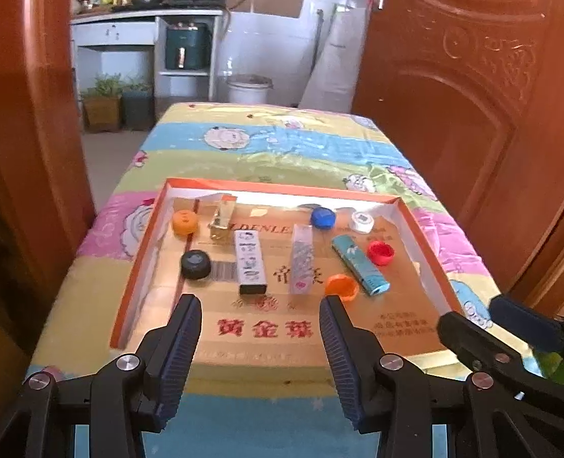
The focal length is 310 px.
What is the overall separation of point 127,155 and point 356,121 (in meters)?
1.269

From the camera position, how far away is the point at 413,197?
1.499ft

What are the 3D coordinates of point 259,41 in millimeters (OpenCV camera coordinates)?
(-137, -1269, 1849)

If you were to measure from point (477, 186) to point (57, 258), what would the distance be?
32.80 inches

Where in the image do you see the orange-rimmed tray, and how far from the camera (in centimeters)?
(140, 264), 25.9 centimeters

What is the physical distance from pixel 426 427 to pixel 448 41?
2.934 feet

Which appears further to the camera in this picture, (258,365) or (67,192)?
(67,192)

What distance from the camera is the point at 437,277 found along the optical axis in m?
0.303

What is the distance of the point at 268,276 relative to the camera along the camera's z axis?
29.9 centimetres

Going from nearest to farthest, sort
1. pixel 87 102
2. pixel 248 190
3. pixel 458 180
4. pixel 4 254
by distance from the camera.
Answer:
pixel 4 254 < pixel 248 190 < pixel 458 180 < pixel 87 102

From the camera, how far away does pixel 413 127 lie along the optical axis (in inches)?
33.38

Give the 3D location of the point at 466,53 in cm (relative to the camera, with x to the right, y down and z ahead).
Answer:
(47.3, -43.4, 59.6)

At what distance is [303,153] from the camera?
524 mm

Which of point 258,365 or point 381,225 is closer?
point 258,365

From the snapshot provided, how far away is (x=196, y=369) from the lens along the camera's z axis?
7.69 inches

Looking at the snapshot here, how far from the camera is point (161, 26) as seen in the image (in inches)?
52.78

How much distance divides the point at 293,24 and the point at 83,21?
1355 millimetres

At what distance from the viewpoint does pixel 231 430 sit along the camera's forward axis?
0.184m
